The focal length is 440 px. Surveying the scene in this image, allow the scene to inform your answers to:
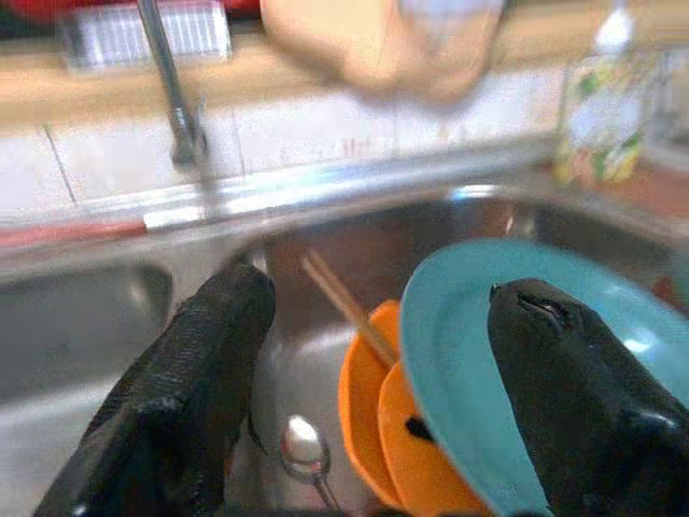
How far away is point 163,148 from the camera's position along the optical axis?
1.523 feet

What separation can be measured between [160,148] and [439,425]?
415 millimetres

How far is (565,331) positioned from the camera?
2.91 inches

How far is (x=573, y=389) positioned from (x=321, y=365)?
1.229 feet

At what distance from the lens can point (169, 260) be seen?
38.2 cm

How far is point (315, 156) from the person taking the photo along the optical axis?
50.5 centimetres

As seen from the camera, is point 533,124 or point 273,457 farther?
point 533,124

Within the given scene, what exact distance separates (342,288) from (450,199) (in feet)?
0.53

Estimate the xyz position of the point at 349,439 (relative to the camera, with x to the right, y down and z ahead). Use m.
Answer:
(0.002, 0.122, 0.292)

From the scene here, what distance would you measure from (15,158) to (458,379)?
1.586 ft

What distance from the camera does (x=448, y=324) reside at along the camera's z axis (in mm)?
264

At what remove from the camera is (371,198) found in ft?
1.51

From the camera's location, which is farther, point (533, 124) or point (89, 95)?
point (533, 124)

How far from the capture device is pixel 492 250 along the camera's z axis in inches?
12.61

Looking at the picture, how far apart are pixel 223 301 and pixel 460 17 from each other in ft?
1.60

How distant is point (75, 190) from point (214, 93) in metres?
0.18

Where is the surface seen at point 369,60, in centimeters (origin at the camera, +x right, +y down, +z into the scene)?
(2.5, -21.5, 46.5)

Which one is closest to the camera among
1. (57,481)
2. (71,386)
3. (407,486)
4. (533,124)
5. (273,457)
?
(57,481)

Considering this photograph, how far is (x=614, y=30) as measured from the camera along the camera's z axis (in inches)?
16.19

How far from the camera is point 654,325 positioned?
300mm

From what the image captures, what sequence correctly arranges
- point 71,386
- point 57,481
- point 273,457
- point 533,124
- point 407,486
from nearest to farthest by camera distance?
point 57,481 → point 407,486 → point 273,457 → point 71,386 → point 533,124

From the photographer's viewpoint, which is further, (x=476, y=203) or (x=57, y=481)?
(x=476, y=203)

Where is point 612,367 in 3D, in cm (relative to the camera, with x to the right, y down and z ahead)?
(4.0, 1.6, 6.5)
